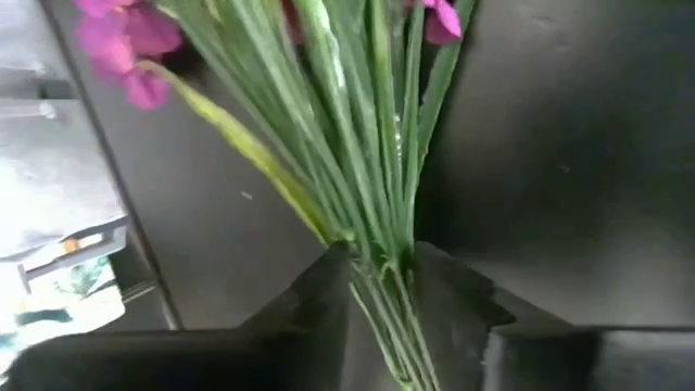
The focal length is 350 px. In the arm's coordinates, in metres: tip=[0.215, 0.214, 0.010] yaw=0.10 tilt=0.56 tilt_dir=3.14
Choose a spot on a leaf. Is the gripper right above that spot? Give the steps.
Leaf: at (312, 213)
Spot straight below the gripper: (387, 254)
Offset right in the image ≈ -0.021 m
Offset up in the image ≈ 0.012 m
Image right, in the arm's axes = (cos(yaw), sin(yaw)) = (cos(0.10), sin(0.10)) = (0.995, 0.100)
Image up, in the arm's axes = (-sin(yaw), cos(yaw)) = (-0.100, 0.995)
Move = offset right × image right + offset up × image up = -0.021 × (0.995, 0.100) + 0.012 × (-0.100, 0.995) = (-0.022, 0.010) m
Goal = tip + move = (0.215, 0.214) + (-0.022, 0.010) = (0.193, 0.224) m
Distance to move = √((-0.022)² + 0.010²) = 0.024 m
Lined up (within 0.02 m)? 0.024 ≥ 0.02, so no
